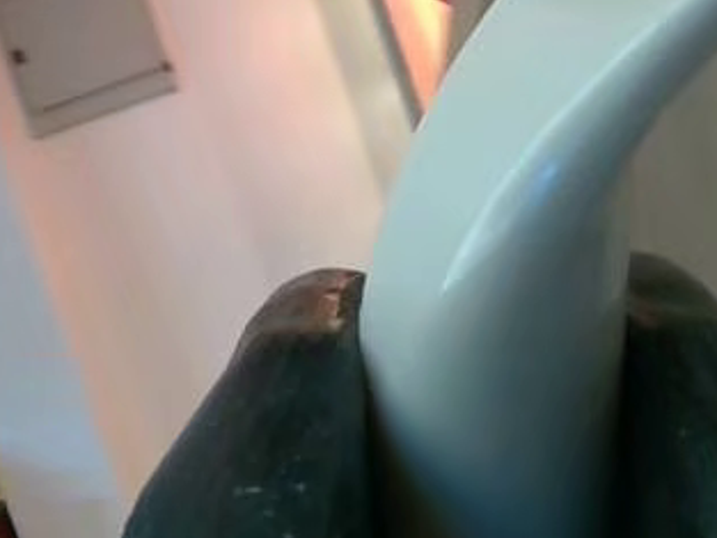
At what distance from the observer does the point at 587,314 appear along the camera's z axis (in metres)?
0.063

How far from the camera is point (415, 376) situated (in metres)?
0.066

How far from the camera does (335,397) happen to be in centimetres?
6.7

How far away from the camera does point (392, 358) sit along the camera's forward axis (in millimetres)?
68

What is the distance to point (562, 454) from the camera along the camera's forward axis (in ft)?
0.214

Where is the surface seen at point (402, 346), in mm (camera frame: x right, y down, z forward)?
(3, 6, 67)

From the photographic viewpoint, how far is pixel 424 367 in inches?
2.56

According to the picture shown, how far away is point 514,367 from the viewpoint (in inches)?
2.46

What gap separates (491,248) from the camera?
61 mm

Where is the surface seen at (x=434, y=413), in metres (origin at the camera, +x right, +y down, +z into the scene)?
(0.005, 0.010, 0.065)

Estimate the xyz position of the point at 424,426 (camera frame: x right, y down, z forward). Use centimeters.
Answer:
(0.5, 1.1, 6.6)

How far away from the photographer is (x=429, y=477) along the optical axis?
0.067 metres
